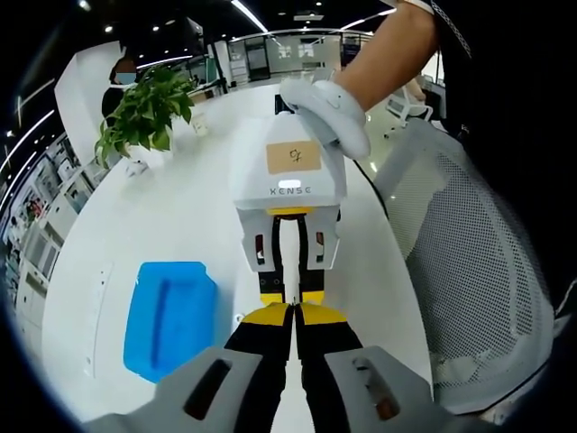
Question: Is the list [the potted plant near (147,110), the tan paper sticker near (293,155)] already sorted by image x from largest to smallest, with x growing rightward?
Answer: No.

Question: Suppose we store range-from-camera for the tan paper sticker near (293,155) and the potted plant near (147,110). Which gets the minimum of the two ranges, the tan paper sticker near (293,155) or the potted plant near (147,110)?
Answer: The tan paper sticker.

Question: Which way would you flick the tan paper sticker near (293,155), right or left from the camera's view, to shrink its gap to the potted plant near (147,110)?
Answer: Left.

